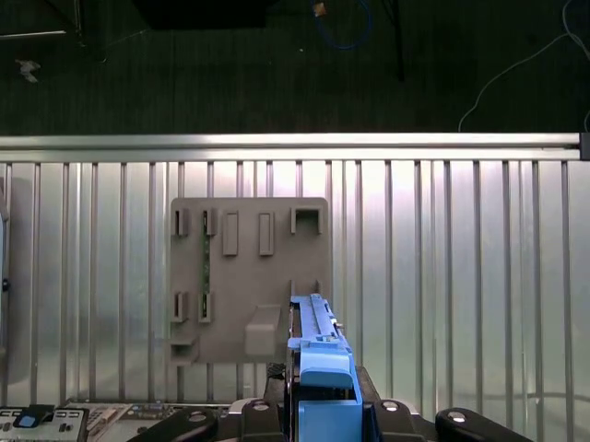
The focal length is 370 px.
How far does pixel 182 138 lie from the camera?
19.36 inches

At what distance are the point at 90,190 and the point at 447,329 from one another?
0.516m

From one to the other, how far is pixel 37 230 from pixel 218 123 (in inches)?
35.66

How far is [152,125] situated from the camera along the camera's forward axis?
1.315 m

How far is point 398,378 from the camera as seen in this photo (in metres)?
0.483

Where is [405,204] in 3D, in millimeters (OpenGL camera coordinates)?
(147, 28, -490)

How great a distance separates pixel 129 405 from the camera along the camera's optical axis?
18.35 inches

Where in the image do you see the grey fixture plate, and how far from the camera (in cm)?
(250,267), 47.5 cm

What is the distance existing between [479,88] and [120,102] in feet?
4.294

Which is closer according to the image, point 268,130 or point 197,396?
point 197,396

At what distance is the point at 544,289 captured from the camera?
485mm

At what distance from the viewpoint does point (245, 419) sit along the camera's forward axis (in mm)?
99

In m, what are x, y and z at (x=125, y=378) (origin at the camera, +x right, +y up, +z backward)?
(-0.228, -0.205, -0.485)

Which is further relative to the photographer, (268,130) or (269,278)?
(268,130)

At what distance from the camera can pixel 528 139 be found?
48.7 centimetres

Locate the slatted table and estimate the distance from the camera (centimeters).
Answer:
(442, 277), 48.6 centimeters

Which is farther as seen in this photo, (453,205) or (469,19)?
(469,19)

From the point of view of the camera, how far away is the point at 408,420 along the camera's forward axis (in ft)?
0.333

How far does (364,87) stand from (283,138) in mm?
945
